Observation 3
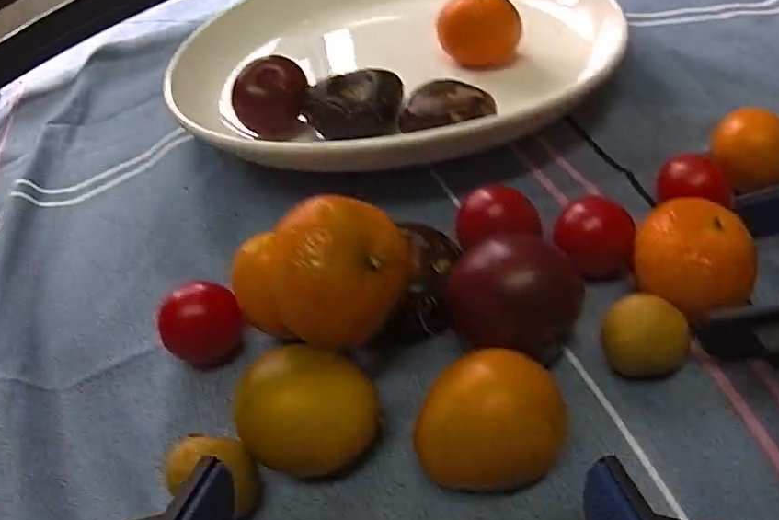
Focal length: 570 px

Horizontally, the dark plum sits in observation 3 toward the left.
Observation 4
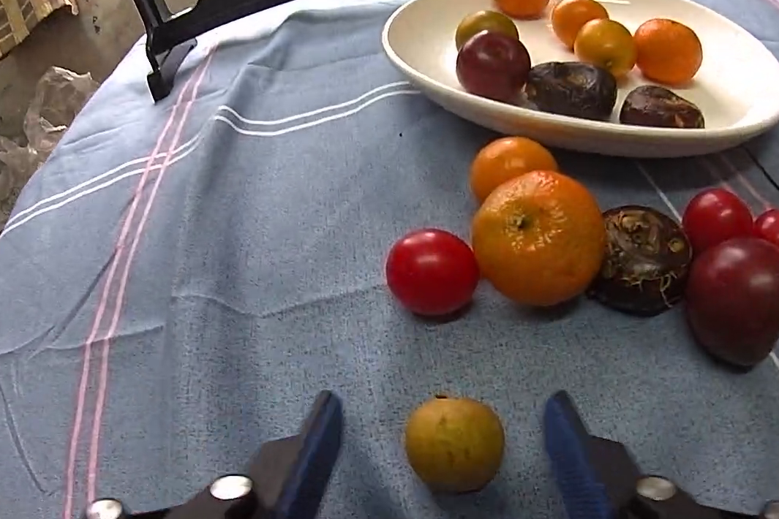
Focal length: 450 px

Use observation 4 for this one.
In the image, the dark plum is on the right.
